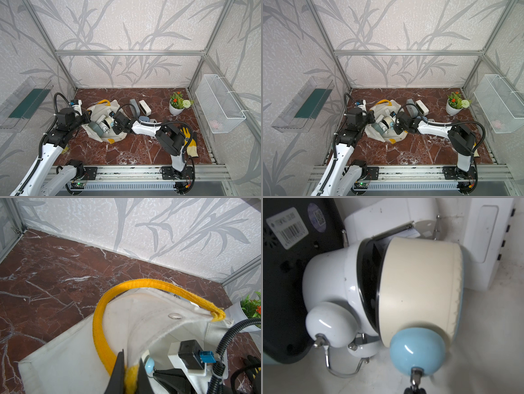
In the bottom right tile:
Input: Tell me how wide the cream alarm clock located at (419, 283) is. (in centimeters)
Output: I'd say 5.2 cm.
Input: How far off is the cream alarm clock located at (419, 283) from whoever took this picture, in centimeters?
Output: It's roughly 9.5 cm from the lens.
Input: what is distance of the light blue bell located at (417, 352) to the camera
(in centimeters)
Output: Looks like 8.7 cm.
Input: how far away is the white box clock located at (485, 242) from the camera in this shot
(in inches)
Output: Approximately 4.9 in.
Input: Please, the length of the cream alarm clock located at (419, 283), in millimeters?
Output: around 80 mm
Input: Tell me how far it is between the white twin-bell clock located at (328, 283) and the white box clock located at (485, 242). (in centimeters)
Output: roughly 12.5 cm
